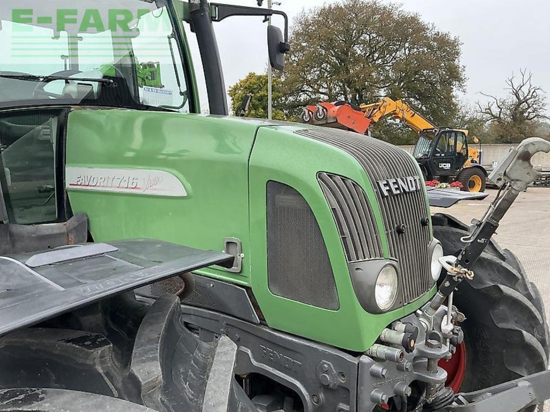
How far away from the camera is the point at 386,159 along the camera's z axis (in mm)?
2174

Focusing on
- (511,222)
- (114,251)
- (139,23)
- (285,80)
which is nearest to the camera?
(114,251)

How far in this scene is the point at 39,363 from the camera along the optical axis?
141 centimetres

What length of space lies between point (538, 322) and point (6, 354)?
8.15 ft

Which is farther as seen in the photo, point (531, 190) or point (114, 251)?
point (531, 190)

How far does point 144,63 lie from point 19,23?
585 mm

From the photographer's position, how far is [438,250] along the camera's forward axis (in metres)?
2.38

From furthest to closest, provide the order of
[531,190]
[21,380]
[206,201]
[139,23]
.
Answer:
[531,190], [139,23], [206,201], [21,380]

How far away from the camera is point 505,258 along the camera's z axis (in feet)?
9.60

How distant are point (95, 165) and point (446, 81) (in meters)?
33.5

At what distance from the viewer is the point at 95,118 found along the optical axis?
2.32m

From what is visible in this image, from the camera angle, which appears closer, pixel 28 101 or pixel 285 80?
pixel 28 101

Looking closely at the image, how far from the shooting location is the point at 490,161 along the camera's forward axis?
3016 cm

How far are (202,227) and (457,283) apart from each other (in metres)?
1.13

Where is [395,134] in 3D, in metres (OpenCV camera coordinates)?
(8.00, -4.73, 33.75)

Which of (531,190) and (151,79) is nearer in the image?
(151,79)

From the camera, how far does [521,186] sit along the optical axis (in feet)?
7.16

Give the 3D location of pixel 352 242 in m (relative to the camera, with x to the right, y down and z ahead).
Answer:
(0.29, 0.13, 1.86)

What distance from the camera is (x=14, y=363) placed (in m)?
1.39

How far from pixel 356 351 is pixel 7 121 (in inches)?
71.0

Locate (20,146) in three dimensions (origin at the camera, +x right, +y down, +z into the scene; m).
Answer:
(-1.16, -0.27, 2.32)

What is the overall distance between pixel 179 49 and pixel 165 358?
189 cm

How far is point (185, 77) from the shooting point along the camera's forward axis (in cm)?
287
